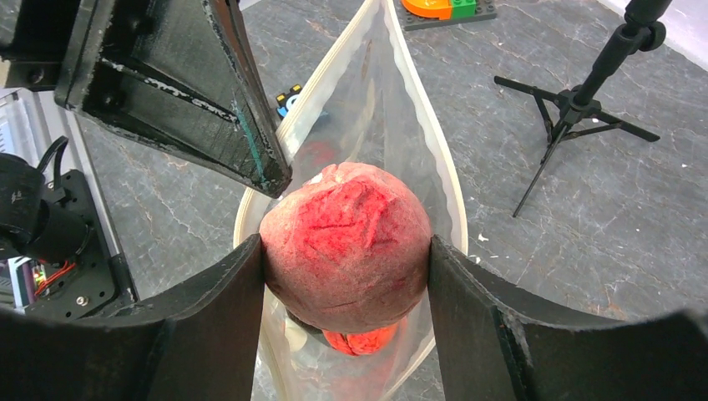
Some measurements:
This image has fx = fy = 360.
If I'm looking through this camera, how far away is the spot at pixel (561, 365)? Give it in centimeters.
5
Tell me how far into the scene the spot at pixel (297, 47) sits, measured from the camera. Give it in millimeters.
527
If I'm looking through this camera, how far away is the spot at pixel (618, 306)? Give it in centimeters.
34
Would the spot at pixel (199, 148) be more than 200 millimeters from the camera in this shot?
no
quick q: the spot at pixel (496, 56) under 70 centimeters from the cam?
yes
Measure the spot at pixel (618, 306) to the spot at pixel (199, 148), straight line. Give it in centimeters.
39
